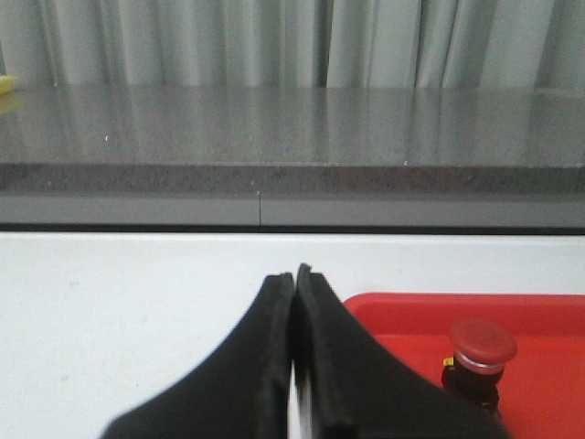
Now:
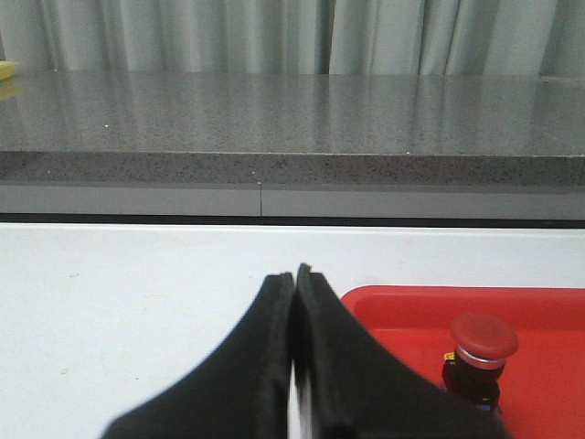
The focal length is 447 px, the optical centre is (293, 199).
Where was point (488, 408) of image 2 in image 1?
[488, 412]
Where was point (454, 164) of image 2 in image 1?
[451, 173]
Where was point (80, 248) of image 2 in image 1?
[80, 258]
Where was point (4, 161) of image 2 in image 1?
[4, 172]
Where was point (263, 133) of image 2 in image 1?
[262, 144]
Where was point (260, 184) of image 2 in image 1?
[259, 194]
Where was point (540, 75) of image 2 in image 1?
[535, 87]
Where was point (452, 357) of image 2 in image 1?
[451, 362]
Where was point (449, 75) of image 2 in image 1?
[445, 88]
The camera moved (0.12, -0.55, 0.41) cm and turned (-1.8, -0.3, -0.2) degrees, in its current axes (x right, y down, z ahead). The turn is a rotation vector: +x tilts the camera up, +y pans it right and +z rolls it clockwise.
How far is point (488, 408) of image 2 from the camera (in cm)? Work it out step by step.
Match in image 1: (488, 412)
Lens distortion: small
Corrected for the turn = (488, 412) rotated by (1.8, 0.3, 0.2) degrees = (487, 396)
Shift in y = 396 − 408 = -12 px
Pixels from centre = 396 − 199 = 197 px
Depth = (focal length × move down − pixels from centre × move ahead) / shift = (447 × (-0.55) − 197 × 0.41) / (-12) = (-245.85 − 80.77) / (-12) = -326.62 / (-12) = 27.2 cm
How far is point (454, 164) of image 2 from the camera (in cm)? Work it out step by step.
Match in image 1: (451, 173)
Lens distortion: small
Corrected for the turn = (451, 173) rotated by (1.8, 0.3, 0.2) degrees = (454, 159)
Shift in y = 159 − 164 = -5 px, too small to triangulate
Depth ≈ 52.9 cm
